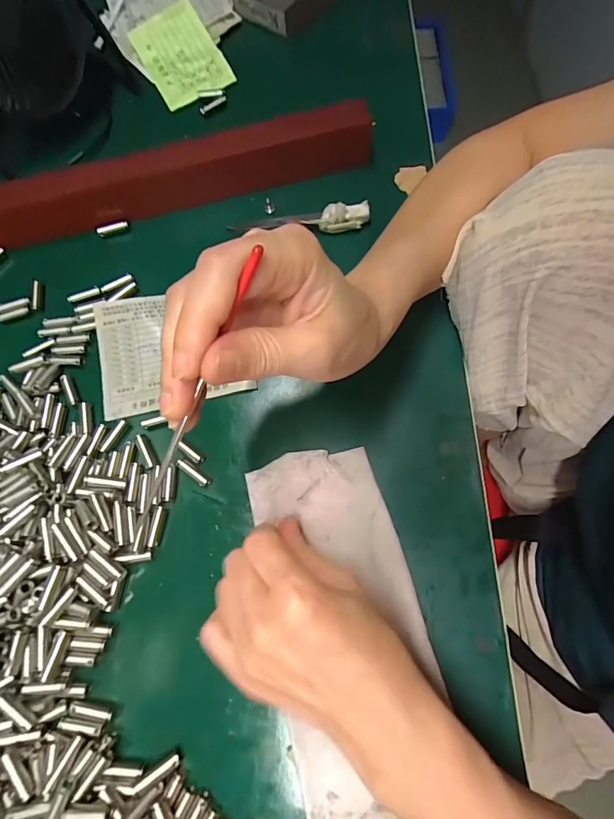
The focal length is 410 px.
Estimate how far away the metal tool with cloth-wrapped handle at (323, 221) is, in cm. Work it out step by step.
Edge pixels: (230, 231), (370, 213)
Physical size ≈ 10.8 cm
Size in pixels = √((370 - 230)² + (231 - 213)²) = 141 px
Depth = focal length · physical size / size in pixels = 410 · 10.8 / 141 = 31.4 cm
